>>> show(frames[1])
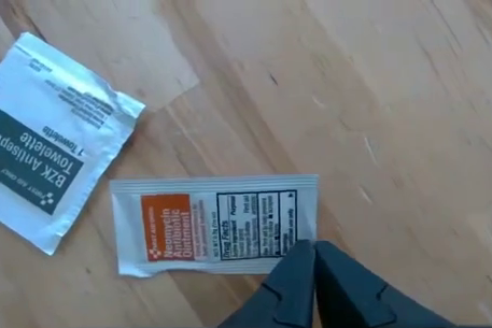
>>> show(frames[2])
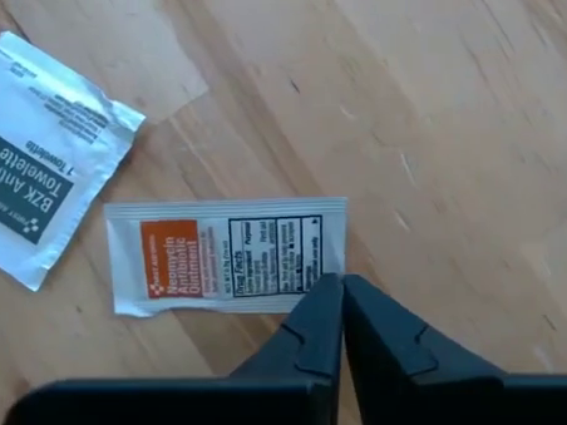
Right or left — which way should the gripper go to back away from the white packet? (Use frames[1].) right
